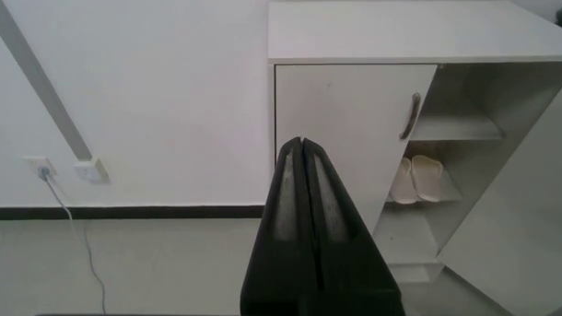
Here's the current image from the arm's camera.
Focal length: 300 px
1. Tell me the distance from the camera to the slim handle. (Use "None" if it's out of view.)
53.7 cm.
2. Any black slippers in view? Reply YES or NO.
NO.
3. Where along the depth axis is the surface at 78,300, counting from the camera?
99.6 cm.
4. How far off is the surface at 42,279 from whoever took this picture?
104.3 cm.
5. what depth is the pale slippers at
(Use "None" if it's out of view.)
87.8 cm.
